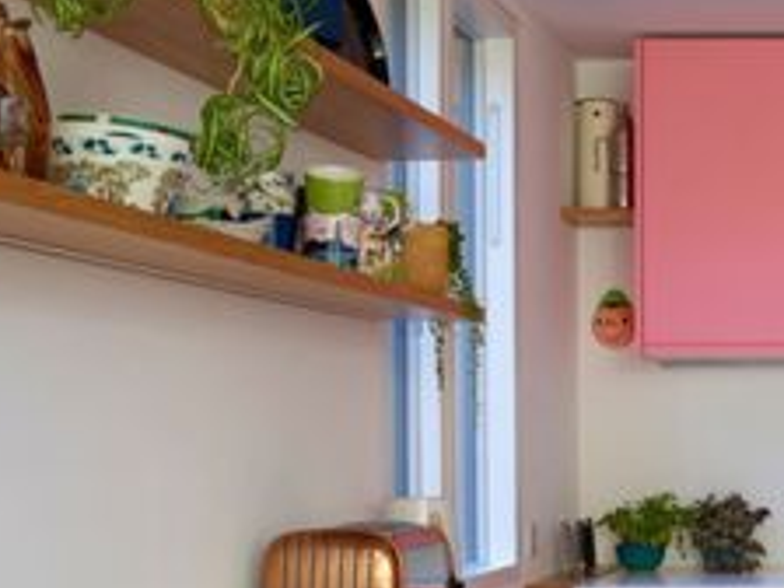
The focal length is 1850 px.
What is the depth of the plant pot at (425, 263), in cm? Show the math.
Endpoints: (425, 221), (425, 294)
True size ≈ 12.2 cm
Apparent size = 294 - 221 = 73 px
Depth = focal length × true size / apparent size = 1850 × 12.2 / 73 = 309.2 cm
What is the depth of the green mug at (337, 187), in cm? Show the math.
Endpoints: (303, 190), (363, 190)
True size ≈ 8.7 cm
Apparent size = 363 - 303 = 60 px
Depth = focal length × true size / apparent size = 1850 × 8.7 / 60 = 268.2 cm
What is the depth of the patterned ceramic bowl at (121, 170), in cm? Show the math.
Endpoints: (51, 140), (189, 177)
True size ≈ 15.4 cm
Apparent size = √((189 - 51)² + (177 - 140)²) = 143 px
Depth = focal length × true size / apparent size = 1850 × 15.4 / 143 = 199.2 cm
